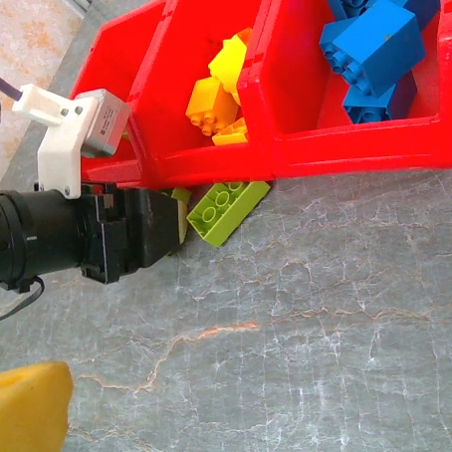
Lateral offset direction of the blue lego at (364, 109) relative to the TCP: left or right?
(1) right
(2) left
1
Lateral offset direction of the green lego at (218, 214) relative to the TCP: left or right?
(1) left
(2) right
1
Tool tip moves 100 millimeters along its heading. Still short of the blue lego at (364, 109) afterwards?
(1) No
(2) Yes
2
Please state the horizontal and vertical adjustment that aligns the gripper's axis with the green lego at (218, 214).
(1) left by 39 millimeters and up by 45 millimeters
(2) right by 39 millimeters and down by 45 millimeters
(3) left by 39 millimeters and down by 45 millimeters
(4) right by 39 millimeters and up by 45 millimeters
3
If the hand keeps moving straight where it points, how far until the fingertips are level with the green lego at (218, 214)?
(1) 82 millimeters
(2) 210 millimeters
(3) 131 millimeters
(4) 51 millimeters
2
